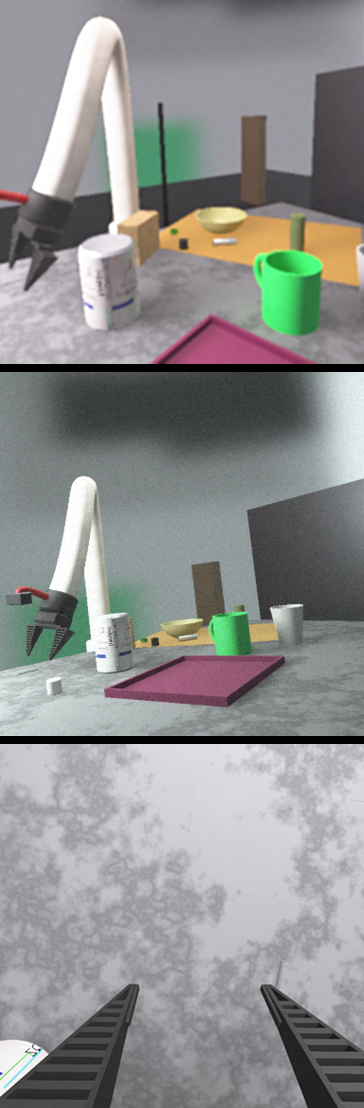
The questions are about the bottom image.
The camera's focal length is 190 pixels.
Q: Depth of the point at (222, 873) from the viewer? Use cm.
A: 15.2
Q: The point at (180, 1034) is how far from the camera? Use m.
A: 0.154
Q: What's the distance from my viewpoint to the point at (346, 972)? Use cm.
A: 16.2
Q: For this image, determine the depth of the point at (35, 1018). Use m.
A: 0.146
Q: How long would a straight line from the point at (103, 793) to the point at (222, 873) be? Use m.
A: 0.112
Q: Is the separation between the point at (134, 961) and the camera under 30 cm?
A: yep
